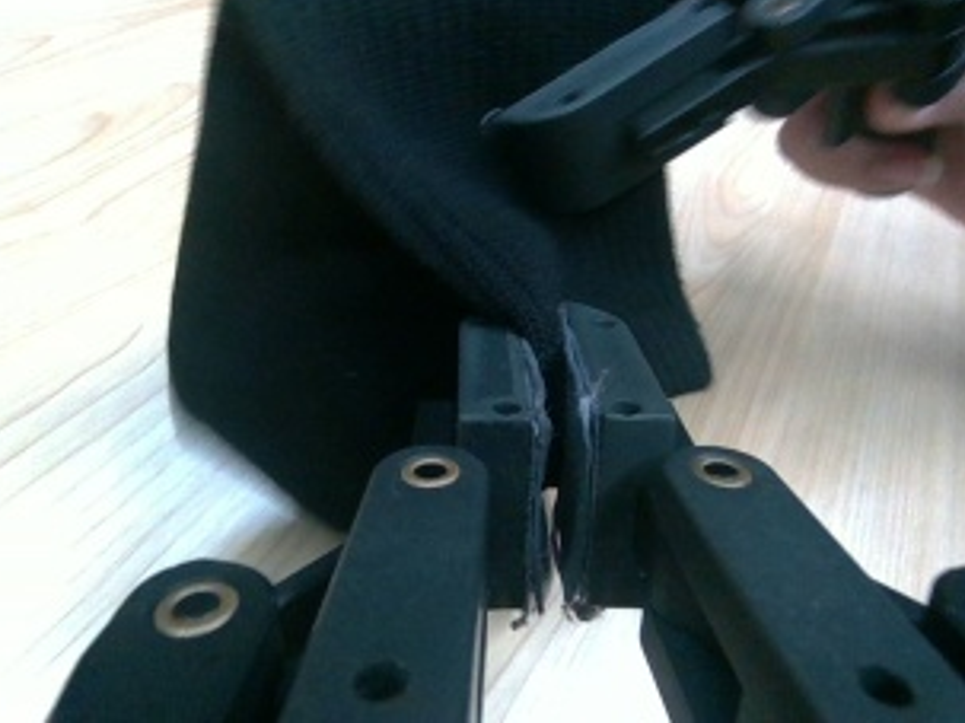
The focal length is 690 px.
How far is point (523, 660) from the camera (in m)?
0.16
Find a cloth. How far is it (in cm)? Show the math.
Location: (364, 237)
Opposite edges: (181, 261), (665, 206)
Size in the image = √((665 − 181)² + (261 − 206)²) = 487 px
Real size ≈ 9.6 cm
Depth = focal length × real size ÷ size in the image = 690 × 9.6 ÷ 487 = 13.6 cm
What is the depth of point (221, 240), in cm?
13.0
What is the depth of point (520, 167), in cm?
12.4
